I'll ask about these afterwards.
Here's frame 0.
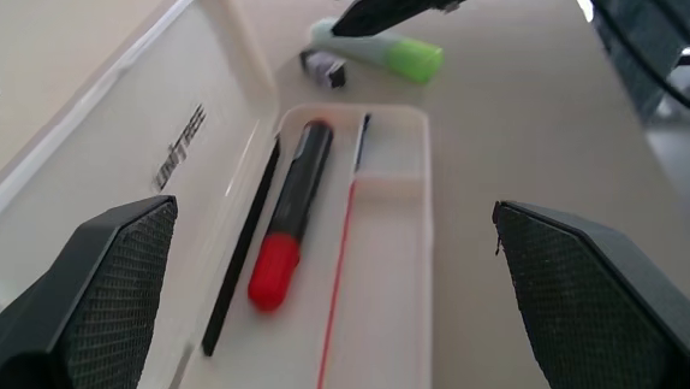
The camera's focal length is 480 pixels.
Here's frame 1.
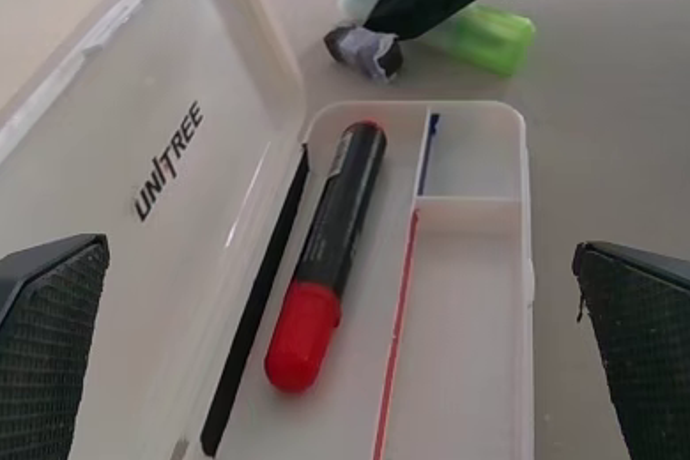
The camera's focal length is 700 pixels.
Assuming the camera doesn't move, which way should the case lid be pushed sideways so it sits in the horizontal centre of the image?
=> right
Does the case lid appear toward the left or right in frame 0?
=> left
